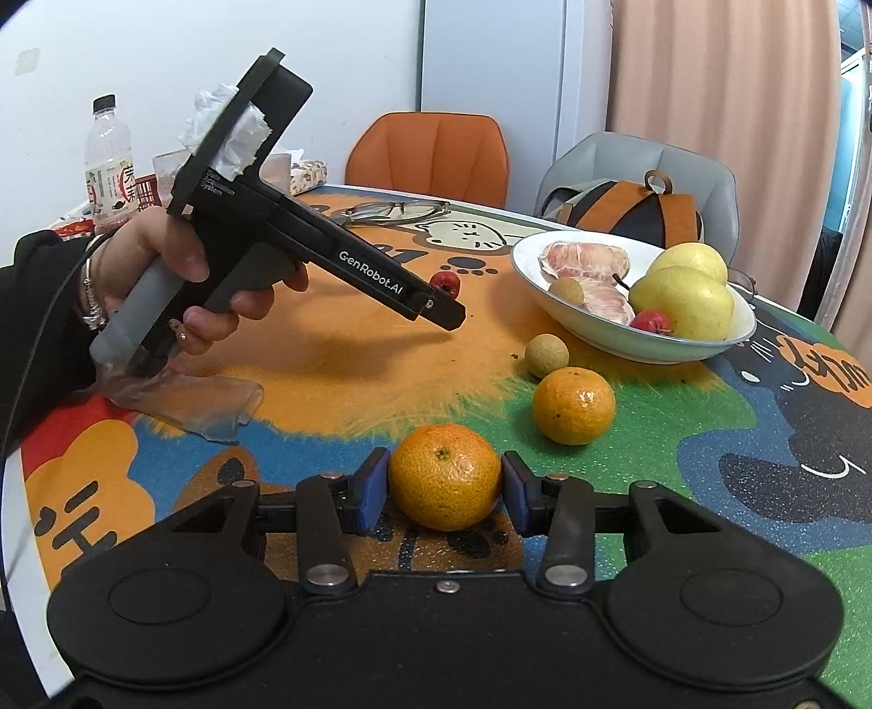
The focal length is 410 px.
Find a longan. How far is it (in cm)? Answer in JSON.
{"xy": [546, 356], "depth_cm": 22.4}
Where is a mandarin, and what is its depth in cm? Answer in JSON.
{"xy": [574, 405], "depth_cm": 17.3}
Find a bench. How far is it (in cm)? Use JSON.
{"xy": [682, 437], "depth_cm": 19.6}
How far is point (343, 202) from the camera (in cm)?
59.9
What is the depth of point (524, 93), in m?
0.973
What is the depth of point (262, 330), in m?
0.268
